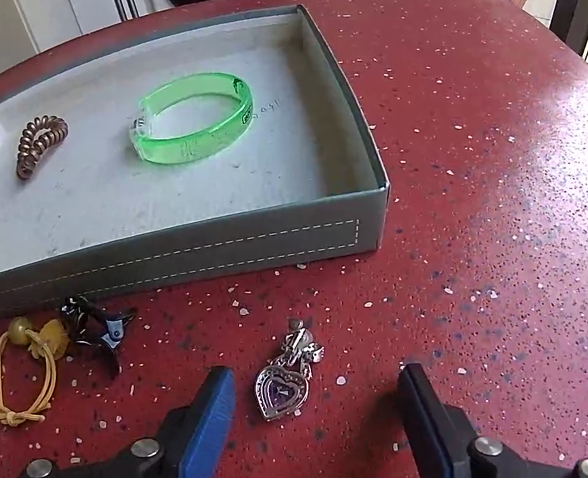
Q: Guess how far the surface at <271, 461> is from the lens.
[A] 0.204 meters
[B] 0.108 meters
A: [B]
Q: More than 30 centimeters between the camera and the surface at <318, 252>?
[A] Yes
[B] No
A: [B]
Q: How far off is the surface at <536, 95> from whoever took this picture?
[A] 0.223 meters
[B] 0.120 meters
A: [A]
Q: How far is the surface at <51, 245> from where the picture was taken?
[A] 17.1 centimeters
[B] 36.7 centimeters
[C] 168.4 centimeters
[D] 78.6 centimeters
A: [A]
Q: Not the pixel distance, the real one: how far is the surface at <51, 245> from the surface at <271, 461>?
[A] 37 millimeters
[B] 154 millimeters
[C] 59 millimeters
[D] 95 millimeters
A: [B]
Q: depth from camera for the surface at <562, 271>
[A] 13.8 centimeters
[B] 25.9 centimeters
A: [A]
